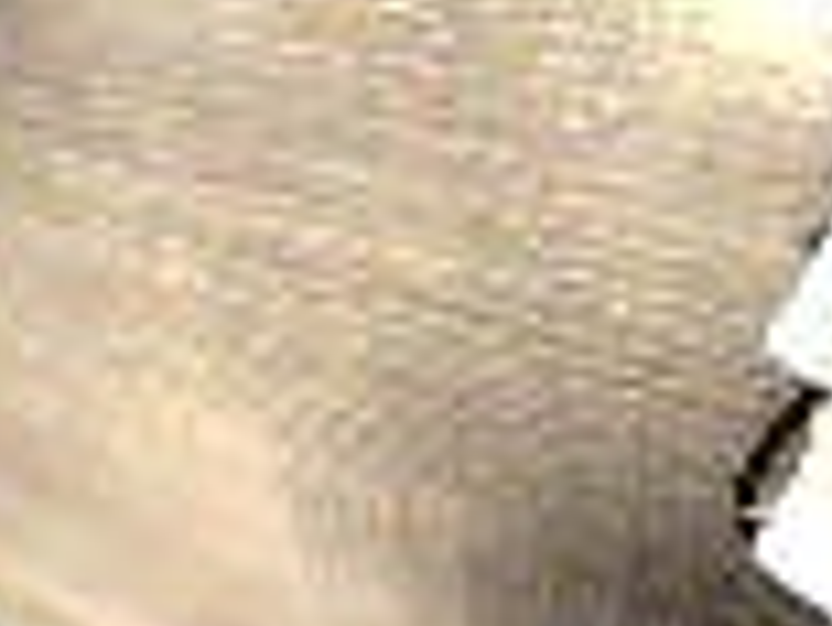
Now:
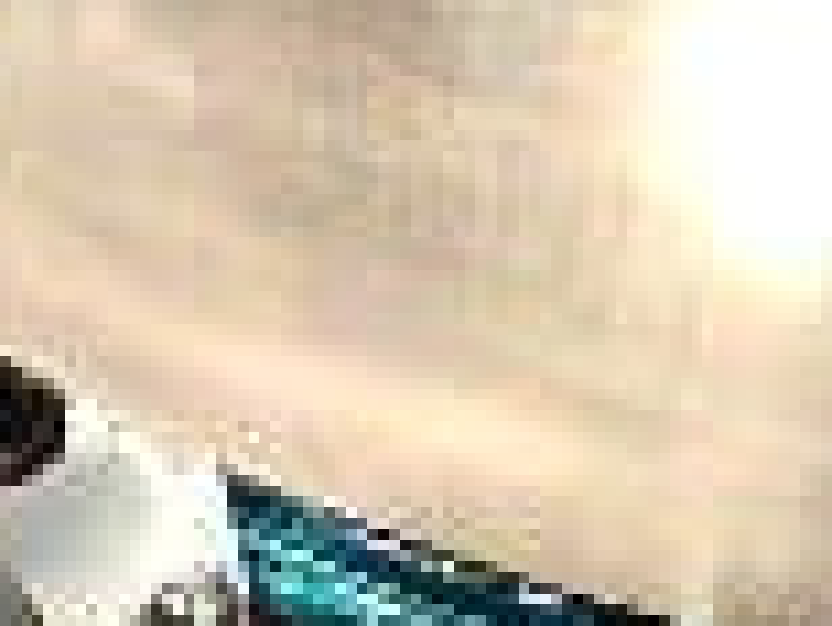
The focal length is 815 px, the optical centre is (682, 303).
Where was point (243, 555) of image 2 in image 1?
out of view
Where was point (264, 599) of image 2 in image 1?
out of view
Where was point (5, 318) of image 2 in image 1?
out of view
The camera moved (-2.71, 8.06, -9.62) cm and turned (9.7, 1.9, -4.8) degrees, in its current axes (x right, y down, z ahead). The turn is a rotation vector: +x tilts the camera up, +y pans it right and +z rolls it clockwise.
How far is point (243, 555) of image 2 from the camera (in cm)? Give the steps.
Match in image 1: out of view, so can't triangulate
Estimated depth ≈ 43.0 cm
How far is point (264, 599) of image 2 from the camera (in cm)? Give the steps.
Match in image 1: out of view, so can't triangulate
Estimated depth ≈ 44.5 cm
